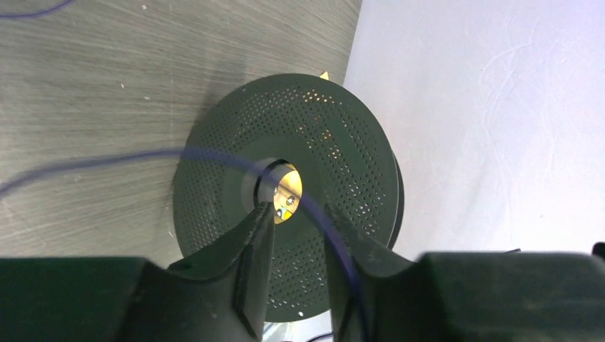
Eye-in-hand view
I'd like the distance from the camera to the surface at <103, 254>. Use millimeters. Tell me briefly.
From where the picture was taken, the surface at <103, 254> is about 245 millimeters away.

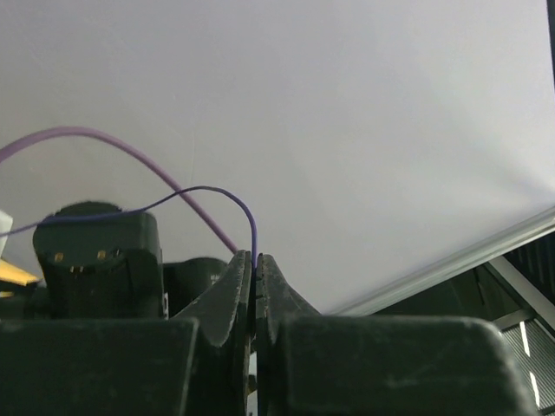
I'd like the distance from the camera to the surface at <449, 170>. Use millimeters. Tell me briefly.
From where the picture was taken, the surface at <449, 170> is about 697 millimeters away.

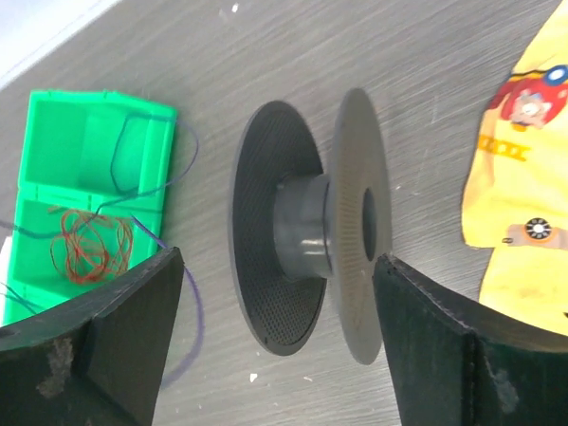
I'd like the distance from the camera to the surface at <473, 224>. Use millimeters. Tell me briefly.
From where the picture was taken, the surface at <473, 224> is about 367 millimeters away.

